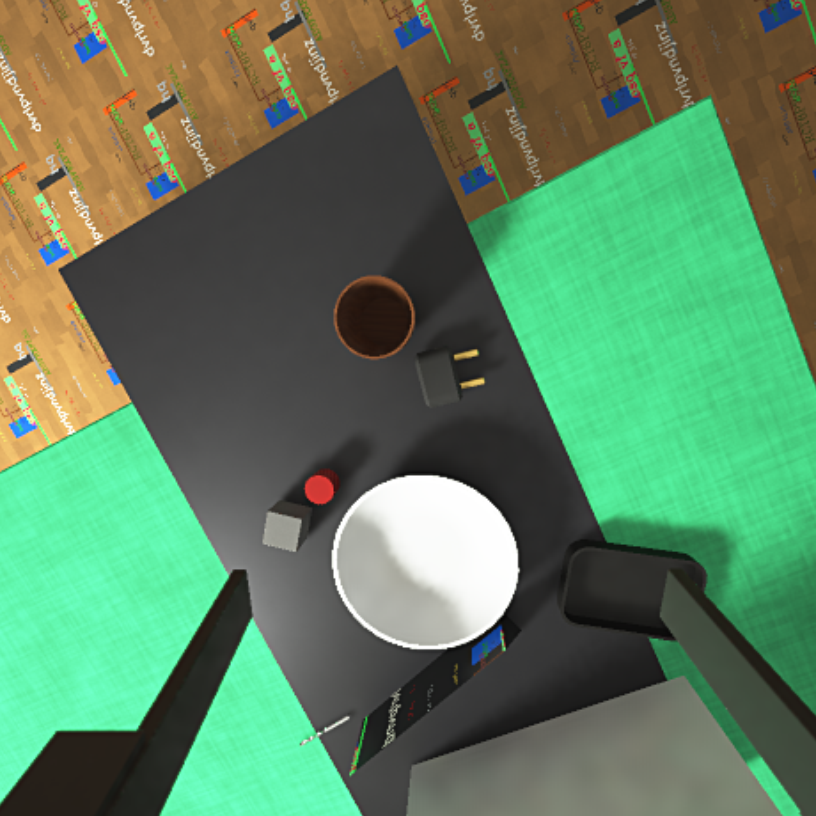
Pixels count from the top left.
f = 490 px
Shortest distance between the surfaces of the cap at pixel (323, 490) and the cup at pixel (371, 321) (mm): 89 mm
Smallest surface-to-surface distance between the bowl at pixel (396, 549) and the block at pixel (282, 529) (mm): 25 mm
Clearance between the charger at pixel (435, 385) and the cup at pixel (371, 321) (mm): 11 mm
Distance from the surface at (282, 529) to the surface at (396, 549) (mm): 82 mm
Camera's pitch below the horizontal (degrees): 81°
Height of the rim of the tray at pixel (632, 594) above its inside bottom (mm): 12 mm
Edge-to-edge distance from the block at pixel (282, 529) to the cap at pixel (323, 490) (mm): 12 mm
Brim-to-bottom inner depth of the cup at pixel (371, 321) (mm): 44 mm
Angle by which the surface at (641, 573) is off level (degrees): 0°
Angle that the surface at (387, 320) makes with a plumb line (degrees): 90°
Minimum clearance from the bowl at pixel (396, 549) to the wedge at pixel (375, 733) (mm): 5 mm
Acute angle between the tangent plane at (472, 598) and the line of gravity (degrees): 52°
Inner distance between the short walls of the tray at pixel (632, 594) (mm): 86 mm
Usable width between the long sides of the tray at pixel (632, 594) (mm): 55 mm
